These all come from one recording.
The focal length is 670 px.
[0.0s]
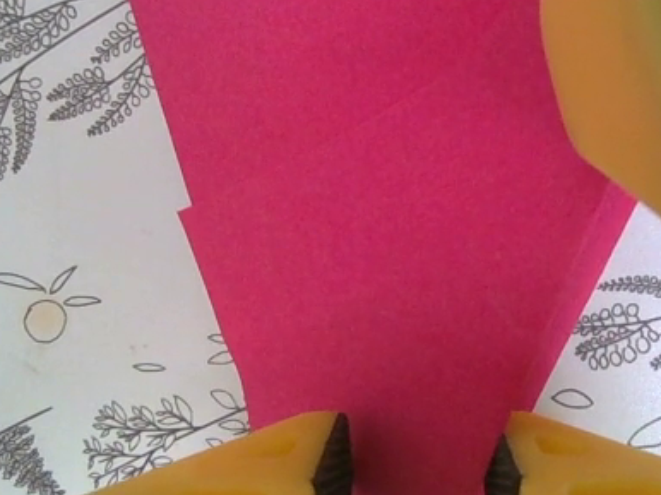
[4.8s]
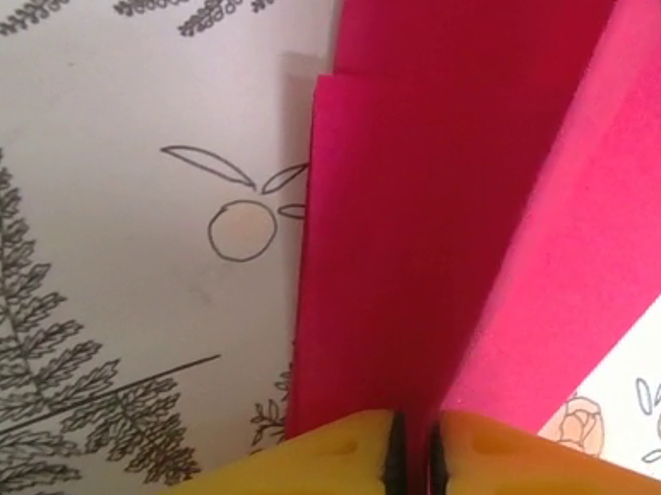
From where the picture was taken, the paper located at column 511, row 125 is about 8.3cm away.
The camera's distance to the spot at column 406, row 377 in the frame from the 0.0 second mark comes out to 11.2cm.
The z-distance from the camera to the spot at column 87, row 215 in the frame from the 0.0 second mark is 12.5cm.
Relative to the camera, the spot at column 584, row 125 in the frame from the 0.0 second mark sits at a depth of 5.9cm.
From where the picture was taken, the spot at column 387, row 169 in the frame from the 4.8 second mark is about 8.7cm away.
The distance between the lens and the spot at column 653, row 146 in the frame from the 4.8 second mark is 10.5cm.
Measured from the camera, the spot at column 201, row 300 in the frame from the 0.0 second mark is 12.2cm away.
